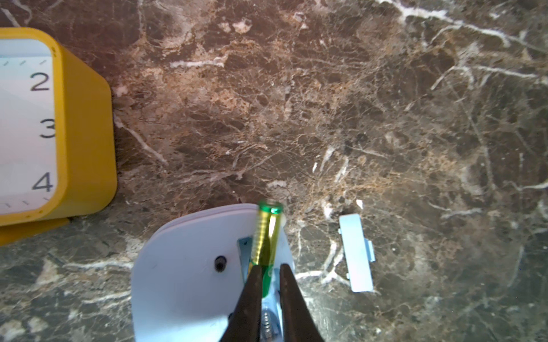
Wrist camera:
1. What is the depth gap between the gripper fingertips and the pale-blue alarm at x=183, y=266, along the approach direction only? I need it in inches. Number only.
0.3
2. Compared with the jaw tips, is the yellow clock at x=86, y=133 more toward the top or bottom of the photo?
top
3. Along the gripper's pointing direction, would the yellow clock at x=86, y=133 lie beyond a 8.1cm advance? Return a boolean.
false
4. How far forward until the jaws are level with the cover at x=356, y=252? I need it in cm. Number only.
4.8
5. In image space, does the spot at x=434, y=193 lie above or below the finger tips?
above
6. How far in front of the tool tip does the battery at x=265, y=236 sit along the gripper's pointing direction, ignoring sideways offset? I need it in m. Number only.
0.010
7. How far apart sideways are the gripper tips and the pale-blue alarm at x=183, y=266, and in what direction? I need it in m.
0.046 left
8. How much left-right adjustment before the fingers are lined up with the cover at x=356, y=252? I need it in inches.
2.8 right
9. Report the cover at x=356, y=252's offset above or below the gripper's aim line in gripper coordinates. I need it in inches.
1.7 down
